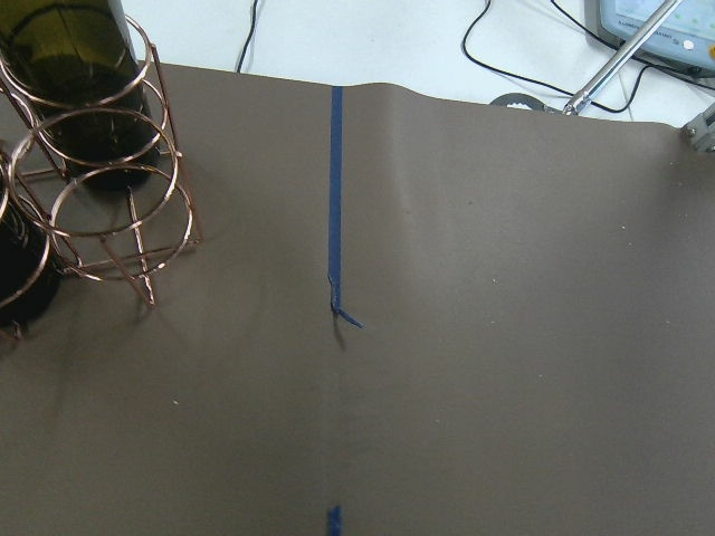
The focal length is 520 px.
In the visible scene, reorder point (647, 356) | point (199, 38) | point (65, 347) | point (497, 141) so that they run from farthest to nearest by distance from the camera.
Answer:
point (199, 38) > point (497, 141) > point (647, 356) > point (65, 347)

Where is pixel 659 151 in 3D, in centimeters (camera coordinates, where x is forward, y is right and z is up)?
(52.1, 30.3, 12.0)

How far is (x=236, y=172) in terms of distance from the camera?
0.430 metres

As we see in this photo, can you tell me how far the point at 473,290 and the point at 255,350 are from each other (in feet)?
0.587

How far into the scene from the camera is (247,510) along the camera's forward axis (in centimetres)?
33.1

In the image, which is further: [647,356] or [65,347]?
[647,356]

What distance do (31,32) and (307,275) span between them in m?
0.227

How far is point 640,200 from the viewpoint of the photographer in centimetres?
49.1

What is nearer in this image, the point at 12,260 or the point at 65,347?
the point at 12,260

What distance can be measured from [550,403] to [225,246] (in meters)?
0.276

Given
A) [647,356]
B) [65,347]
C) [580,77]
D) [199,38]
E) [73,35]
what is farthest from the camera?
[580,77]

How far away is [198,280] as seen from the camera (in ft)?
1.271

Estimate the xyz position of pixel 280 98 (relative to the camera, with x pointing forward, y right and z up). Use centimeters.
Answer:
(46.9, -7.0, 15.6)

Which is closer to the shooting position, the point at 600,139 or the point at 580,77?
the point at 600,139

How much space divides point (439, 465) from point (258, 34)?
52.7 cm

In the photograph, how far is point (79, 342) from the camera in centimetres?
35.6

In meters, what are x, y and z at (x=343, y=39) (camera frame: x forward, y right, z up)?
(0.645, -0.018, 0.288)

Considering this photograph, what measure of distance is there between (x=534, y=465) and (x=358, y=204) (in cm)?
24.2

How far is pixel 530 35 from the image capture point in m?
0.707

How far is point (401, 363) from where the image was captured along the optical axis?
0.388 m

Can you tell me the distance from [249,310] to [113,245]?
0.113 meters

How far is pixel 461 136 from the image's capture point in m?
0.486

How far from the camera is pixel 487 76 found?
0.664m
